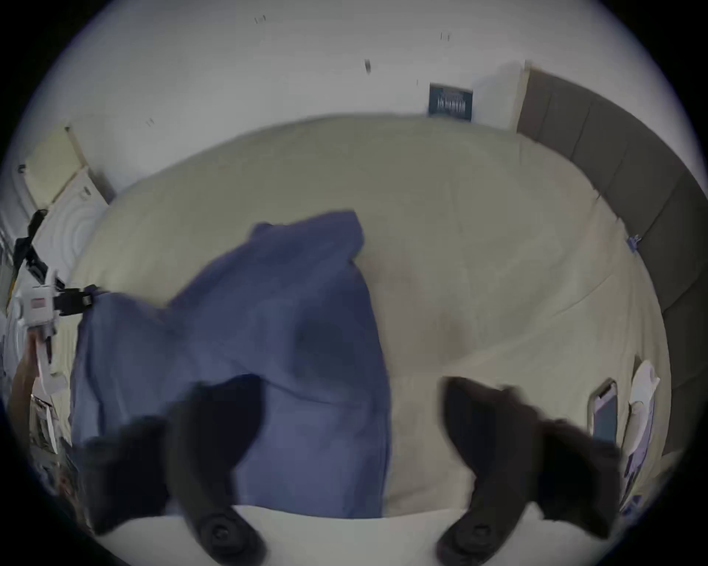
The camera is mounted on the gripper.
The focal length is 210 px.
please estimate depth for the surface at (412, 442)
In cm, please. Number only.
11.7

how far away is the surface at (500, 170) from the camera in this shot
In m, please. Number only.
0.288

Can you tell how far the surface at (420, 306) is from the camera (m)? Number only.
0.170

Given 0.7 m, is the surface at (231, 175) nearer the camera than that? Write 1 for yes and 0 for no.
1

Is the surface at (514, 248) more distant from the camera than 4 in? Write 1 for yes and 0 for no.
1

